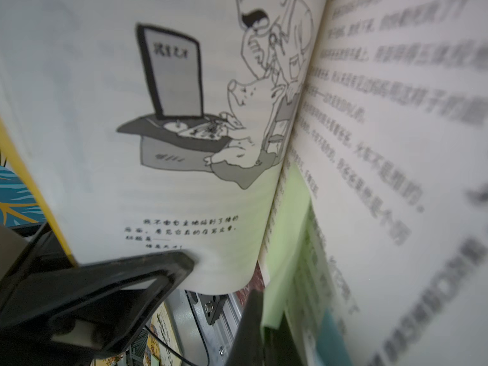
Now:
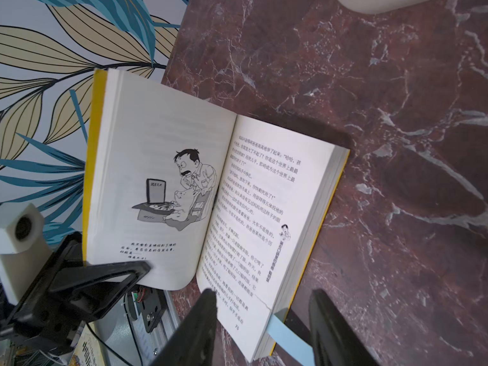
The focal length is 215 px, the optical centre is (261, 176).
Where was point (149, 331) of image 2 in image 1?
[211, 323]
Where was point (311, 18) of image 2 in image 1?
out of view
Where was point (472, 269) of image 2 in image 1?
out of view
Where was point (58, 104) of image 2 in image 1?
hidden
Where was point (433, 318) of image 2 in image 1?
out of view
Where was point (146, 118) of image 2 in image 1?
out of view
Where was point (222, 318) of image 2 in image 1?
hidden
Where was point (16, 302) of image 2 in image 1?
out of view
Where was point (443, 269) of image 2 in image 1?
out of view
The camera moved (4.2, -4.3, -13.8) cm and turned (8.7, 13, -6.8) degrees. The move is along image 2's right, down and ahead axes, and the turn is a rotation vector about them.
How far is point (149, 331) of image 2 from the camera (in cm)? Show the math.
Match in image 1: (211, 323)
Lens distortion: small, but non-square pixels can throw off triangulation
Estimated depth ≈ 37.2 cm
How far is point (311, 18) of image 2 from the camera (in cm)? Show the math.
Match in image 1: out of view, so can't triangulate
Estimated depth ≈ 23.5 cm
